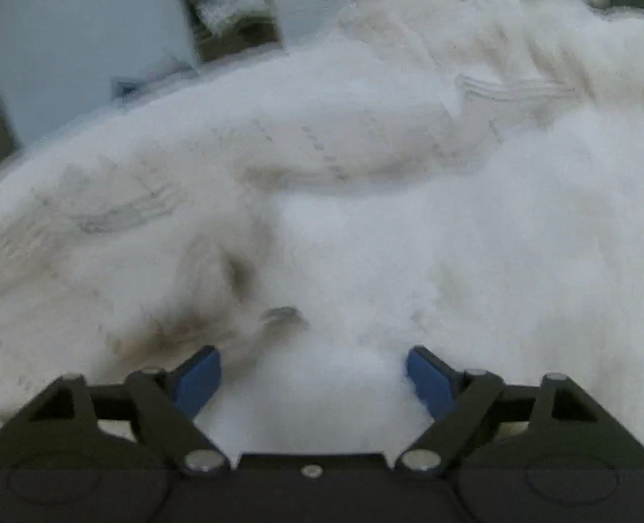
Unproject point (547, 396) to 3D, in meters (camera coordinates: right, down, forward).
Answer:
(0.054, 0.032, 0.072)

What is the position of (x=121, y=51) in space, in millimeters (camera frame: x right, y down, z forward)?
(-1219, -1309, 1771)

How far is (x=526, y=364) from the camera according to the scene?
0.124 m

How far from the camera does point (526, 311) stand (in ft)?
0.469

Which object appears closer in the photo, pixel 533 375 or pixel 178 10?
pixel 533 375

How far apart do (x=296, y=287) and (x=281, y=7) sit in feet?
6.601

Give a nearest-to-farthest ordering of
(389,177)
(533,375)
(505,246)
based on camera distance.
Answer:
(533,375)
(505,246)
(389,177)

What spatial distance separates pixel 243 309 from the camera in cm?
16.5

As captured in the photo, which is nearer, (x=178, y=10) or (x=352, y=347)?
(x=352, y=347)

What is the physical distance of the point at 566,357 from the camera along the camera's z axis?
12.0 cm

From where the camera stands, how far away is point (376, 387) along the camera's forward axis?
132mm

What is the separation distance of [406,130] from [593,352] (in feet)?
0.806

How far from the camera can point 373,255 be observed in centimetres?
19.0

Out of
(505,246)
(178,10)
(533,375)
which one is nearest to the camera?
(533,375)

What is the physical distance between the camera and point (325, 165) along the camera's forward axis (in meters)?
0.275

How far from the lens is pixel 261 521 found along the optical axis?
4.2 centimetres

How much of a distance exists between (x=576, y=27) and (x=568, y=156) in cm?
31.3

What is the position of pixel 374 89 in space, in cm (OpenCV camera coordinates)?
(6.7, -21.7, 42.9)

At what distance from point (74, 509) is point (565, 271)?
198mm

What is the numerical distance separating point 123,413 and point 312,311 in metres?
0.102

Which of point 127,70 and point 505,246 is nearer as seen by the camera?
point 505,246

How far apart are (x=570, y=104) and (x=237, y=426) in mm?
434

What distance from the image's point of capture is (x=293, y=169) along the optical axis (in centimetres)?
27.9
